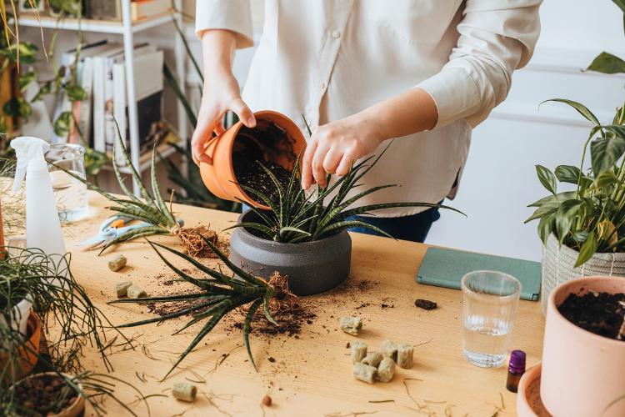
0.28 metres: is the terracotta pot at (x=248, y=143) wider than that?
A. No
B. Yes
A
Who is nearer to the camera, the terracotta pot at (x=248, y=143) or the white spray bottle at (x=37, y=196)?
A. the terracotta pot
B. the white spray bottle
B
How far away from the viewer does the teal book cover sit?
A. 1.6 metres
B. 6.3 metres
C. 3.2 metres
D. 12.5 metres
A
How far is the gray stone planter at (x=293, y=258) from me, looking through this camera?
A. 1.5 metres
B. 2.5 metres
A
